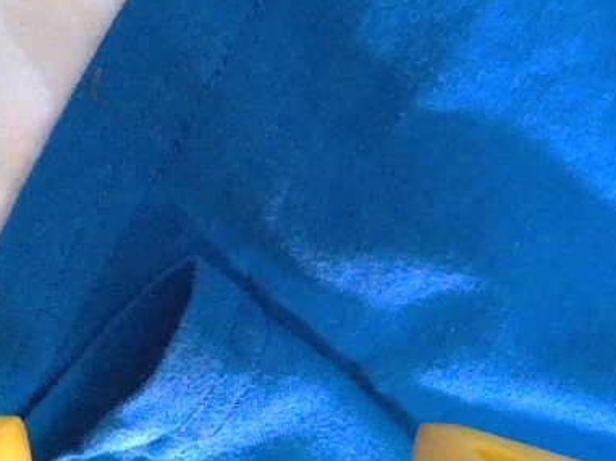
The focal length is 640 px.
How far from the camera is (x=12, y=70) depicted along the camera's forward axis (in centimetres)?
9.1

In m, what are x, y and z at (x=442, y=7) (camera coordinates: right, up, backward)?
(0.022, 0.037, -0.107)

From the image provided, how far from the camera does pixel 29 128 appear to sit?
0.307ft

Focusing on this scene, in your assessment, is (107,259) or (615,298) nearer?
(107,259)

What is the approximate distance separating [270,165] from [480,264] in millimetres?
46

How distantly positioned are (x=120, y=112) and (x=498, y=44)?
0.212ft

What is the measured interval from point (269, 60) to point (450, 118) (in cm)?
3.4

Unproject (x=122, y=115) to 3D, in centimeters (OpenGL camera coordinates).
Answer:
(-2.9, 1.8, -9.7)

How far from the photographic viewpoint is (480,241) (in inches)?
4.84

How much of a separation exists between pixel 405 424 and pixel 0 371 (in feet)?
0.26

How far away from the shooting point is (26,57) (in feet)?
0.30

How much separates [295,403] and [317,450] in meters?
0.01

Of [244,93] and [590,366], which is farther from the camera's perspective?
[590,366]

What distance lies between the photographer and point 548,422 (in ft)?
0.47

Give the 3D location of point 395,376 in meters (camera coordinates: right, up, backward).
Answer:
(0.016, -0.028, -0.126)

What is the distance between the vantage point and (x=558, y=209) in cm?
12.8

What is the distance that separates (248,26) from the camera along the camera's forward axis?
100 millimetres

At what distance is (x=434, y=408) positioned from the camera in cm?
13.2

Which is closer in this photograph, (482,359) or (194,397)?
(194,397)

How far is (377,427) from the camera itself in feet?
0.40
